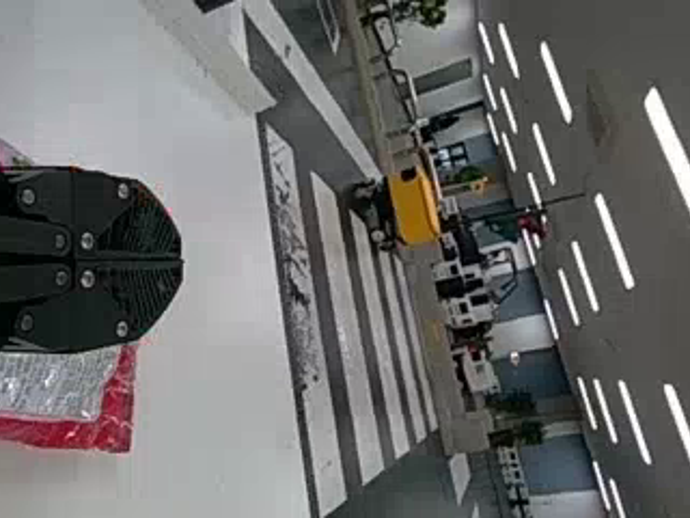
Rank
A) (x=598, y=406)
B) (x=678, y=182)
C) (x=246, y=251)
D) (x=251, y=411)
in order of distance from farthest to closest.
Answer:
(x=598, y=406) → (x=678, y=182) → (x=246, y=251) → (x=251, y=411)

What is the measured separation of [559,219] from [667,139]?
561.0cm

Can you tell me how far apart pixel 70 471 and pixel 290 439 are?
1.029ft

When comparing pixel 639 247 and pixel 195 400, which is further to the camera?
pixel 639 247

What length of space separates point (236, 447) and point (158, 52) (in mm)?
441

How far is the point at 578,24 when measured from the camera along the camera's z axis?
209.51 inches

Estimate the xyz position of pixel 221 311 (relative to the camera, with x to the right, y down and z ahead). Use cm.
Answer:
(-13.6, 5.8, 50.6)

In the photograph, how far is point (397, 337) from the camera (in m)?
5.067

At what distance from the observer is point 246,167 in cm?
66.5

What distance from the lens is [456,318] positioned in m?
9.325

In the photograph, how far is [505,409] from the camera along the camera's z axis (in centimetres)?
1436.4

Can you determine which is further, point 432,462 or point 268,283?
point 432,462

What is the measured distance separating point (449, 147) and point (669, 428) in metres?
12.441

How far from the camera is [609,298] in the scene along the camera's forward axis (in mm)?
7140

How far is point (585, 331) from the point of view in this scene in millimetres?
9425

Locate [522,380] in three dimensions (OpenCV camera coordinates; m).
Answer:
(5.420, 3.733, 14.522)

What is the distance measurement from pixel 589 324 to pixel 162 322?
32.302ft

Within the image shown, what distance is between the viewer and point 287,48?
384.6 centimetres

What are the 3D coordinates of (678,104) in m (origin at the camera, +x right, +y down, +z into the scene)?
(2.498, -1.160, 3.587)

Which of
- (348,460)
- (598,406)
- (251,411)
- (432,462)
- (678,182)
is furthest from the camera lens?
(598,406)

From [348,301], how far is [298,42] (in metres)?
2.475

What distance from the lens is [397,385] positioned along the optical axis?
14.775 feet

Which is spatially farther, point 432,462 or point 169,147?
point 432,462
